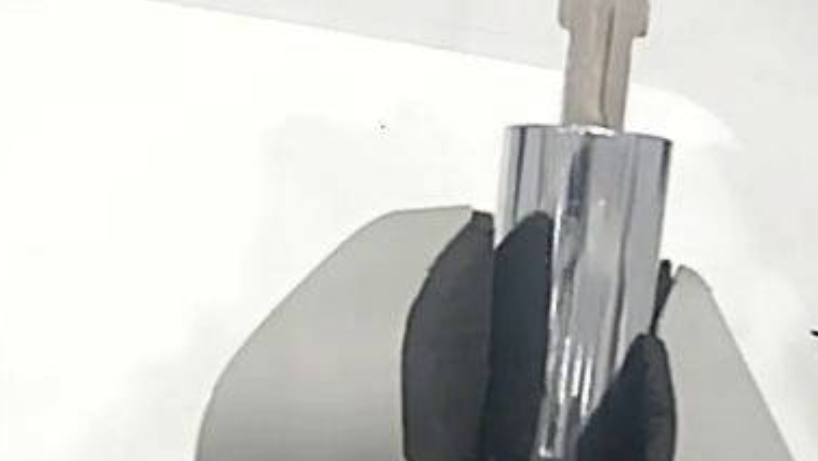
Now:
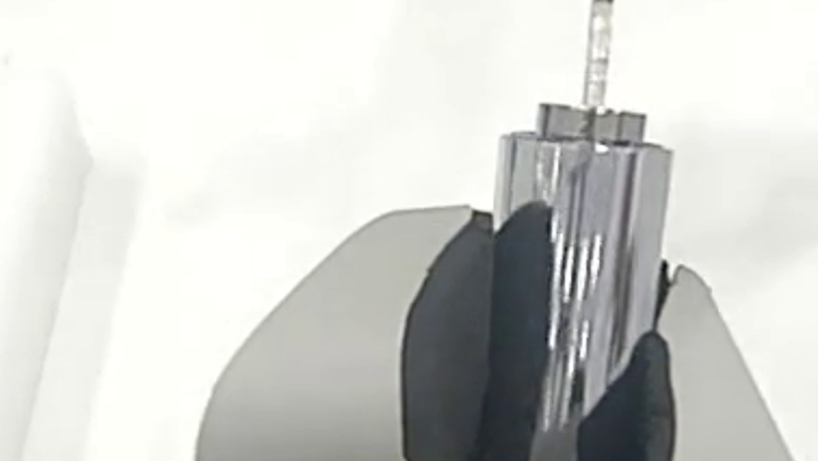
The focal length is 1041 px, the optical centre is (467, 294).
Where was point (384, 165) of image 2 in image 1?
[191, 299]
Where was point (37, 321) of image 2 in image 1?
out of view
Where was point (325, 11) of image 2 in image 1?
[142, 130]
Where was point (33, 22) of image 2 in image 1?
out of view
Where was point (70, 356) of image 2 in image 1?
out of view
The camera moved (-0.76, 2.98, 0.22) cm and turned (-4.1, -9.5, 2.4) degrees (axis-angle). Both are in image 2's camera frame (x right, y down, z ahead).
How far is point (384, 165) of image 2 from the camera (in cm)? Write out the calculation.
Same point in image 1: (191, 299)
Lens distortion: small
Corrected for the turn = (191, 299) rotated by (4.1, 9.5, -2.4) degrees = (368, 233)
Shift in y = 233 − 165 = 68 px
Pixels from centre = 233 − 294 = -61 px
Depth = (focal length × move down − pixels from centre × move ahead) / shift = (1041 × 2.98 − (-61) × 0.22) / 68 = (3102.18 − (-13.42)) / 68 = 3115.6 / 68 = 45.8 cm
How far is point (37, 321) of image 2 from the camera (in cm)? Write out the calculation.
Same point in image 1: out of view, so can't triangulate
Depth ≈ 37.0 cm
